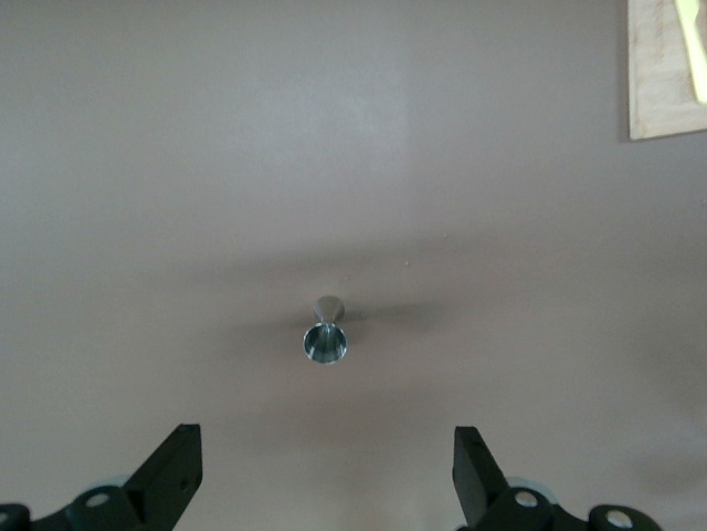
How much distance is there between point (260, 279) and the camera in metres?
0.56

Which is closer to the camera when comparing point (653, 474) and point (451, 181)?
point (451, 181)

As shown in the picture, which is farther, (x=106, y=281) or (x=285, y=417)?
(x=285, y=417)

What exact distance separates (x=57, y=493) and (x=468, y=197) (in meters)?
0.72

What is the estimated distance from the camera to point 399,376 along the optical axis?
0.60 metres

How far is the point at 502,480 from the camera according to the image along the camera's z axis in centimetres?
11.4

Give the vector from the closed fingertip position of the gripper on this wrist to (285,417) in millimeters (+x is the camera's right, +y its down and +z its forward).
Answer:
(-92, 148, 446)

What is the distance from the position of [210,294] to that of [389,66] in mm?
364

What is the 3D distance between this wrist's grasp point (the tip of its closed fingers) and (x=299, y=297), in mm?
412

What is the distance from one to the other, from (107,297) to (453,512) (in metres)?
0.60

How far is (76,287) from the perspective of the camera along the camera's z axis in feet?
1.82

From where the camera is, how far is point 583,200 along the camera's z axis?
1.820 ft

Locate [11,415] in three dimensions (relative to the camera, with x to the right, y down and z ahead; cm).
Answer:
(-48.2, 20.2, 59.1)

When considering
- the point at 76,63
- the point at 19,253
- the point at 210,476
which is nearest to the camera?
the point at 76,63

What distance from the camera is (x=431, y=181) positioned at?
1.777 feet

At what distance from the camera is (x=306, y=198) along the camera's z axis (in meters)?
0.54

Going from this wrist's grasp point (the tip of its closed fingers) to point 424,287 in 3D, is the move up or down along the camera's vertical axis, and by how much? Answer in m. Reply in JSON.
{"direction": "up", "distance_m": 0.040}

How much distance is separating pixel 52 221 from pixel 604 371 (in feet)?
2.54

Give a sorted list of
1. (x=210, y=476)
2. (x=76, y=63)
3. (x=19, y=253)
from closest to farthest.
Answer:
(x=76, y=63) < (x=19, y=253) < (x=210, y=476)

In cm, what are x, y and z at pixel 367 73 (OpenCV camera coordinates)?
(1.2, -23.4, 50.9)

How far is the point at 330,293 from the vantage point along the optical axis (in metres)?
0.57

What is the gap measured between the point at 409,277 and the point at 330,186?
0.513ft

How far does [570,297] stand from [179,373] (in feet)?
1.80

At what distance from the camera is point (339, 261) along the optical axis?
56.1cm

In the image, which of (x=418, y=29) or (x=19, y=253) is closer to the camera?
(x=418, y=29)

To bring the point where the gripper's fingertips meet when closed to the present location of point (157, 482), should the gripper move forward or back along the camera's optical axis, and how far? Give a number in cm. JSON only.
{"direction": "back", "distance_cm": 4.7}

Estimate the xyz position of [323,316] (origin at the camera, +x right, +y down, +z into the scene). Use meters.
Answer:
(-0.043, 0.059, 0.539)
